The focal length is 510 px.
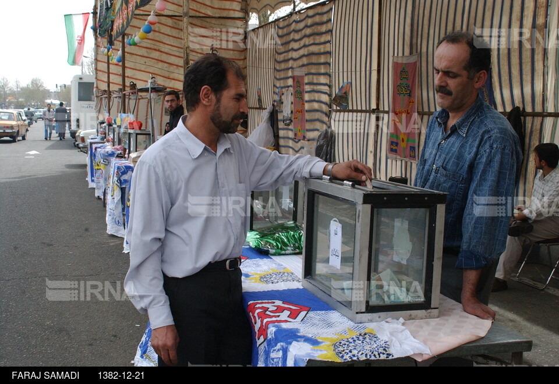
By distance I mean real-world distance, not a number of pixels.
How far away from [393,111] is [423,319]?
3.80 metres

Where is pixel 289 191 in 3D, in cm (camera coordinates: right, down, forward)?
(7, 0, 378)

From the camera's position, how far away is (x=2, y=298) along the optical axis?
15.7 ft

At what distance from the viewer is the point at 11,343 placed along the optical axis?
3873 millimetres

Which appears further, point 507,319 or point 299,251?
point 507,319

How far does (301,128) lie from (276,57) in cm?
193

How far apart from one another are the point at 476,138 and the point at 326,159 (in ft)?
13.7

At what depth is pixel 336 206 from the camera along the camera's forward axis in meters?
2.02

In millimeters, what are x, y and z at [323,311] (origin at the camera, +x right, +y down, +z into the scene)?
(169, 459, 1975)

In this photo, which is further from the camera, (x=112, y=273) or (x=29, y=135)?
(x=29, y=135)

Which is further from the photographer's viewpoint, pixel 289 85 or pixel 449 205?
pixel 289 85

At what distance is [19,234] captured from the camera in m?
7.13

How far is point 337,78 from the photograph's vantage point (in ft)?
21.4

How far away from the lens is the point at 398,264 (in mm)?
1953

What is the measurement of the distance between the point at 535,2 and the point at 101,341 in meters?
4.15

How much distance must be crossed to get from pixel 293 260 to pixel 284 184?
20.9 inches

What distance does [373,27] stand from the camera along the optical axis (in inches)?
226

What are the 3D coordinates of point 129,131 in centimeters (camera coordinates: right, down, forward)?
(-223, -90, 767)

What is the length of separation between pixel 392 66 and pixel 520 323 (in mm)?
2792

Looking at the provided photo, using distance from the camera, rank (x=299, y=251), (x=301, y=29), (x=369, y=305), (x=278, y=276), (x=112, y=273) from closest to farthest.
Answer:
1. (x=369, y=305)
2. (x=278, y=276)
3. (x=299, y=251)
4. (x=112, y=273)
5. (x=301, y=29)

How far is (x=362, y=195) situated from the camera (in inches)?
67.9

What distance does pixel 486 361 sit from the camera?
1997 mm

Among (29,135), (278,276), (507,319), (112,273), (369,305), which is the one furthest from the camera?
(29,135)
